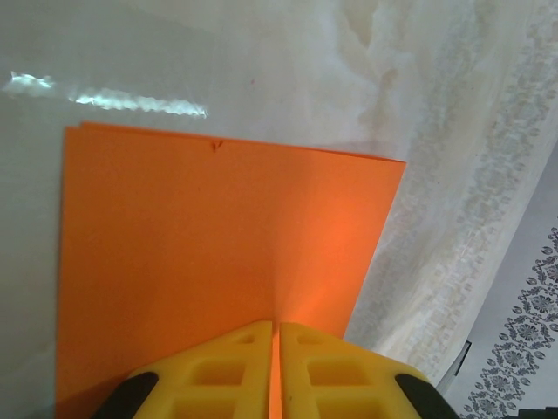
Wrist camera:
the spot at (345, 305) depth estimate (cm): 12.9
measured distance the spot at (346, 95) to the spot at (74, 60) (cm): 5.9
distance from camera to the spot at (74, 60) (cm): 4.0
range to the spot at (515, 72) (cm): 18.3
